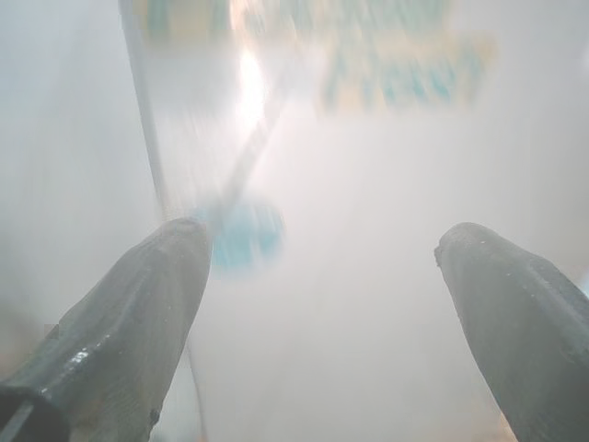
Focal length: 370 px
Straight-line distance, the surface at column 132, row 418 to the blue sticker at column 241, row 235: 0.168 m.
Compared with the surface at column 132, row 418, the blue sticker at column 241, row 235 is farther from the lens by 0.166 m.
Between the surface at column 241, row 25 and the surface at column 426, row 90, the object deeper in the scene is the surface at column 426, row 90.
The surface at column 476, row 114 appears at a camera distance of 0.217 m.
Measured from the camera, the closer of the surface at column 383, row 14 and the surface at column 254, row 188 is the surface at column 383, row 14.
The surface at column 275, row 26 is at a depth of 0.172 m.
